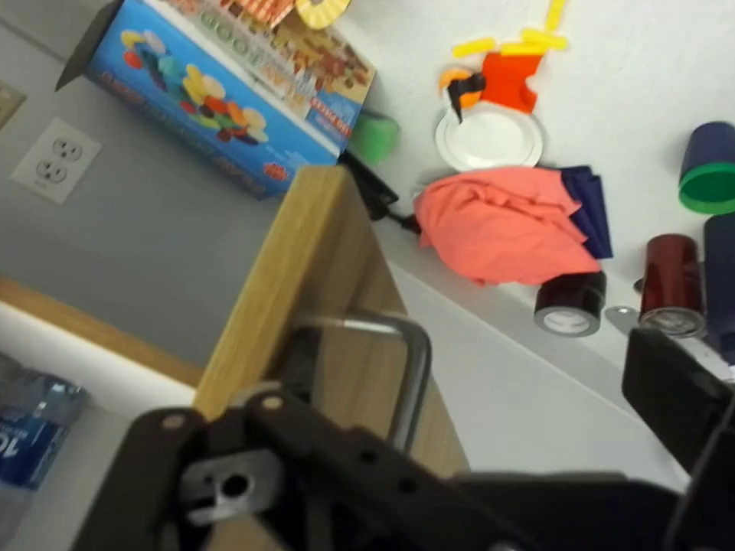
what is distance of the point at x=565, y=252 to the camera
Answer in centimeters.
about 89.9 centimeters
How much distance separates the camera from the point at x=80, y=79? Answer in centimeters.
about 80.6 centimeters
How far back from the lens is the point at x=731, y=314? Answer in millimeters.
about 708 millimeters
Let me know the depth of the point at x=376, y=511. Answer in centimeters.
about 8.1 centimeters
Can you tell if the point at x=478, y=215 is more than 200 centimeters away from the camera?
nope
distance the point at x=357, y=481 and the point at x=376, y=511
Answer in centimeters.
about 0.6 centimeters
